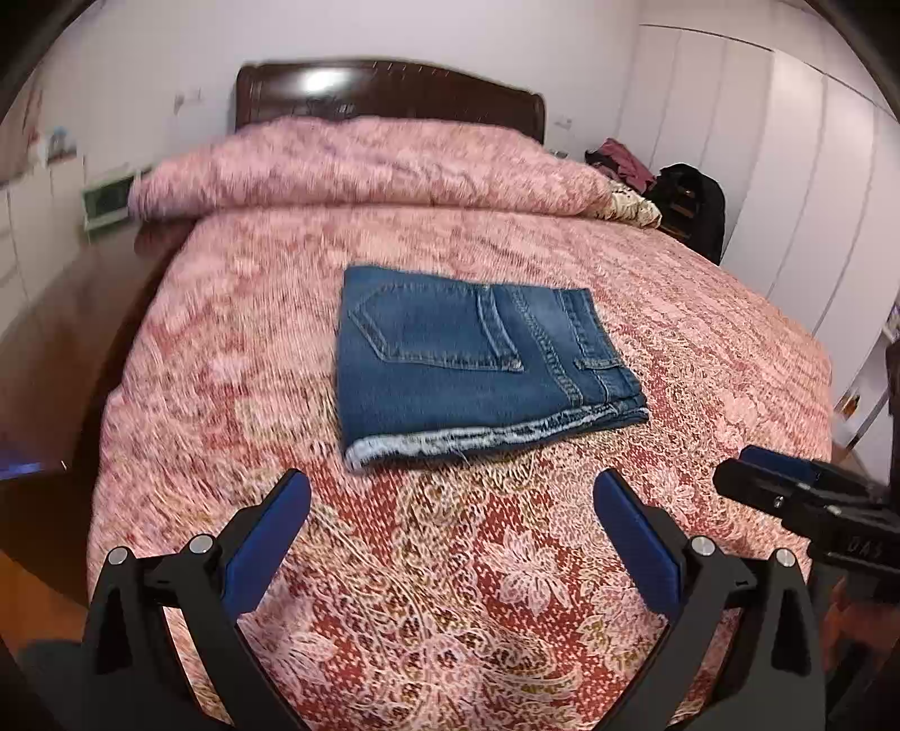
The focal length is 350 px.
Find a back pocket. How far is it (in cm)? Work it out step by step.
Position in the image: (429, 323)
Edge pixels: (351, 317), (504, 328)
Size in pixels = sqrt((504 - 351)**2 + (328 - 317)**2) = 153 px
Physical size ~ 13.8 cm
Distance from the camera = focal length * physical size / size in pixels = 350 * 13.8 / 153 = 31.6 cm
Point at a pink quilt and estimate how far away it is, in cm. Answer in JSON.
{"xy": [457, 595], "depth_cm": 16.0}
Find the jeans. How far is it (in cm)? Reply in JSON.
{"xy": [448, 366], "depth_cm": 26.5}
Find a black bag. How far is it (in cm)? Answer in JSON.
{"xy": [689, 199], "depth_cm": 160.7}
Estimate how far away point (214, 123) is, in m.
1.053
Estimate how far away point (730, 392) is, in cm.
35.4
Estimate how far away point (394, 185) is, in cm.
71.6
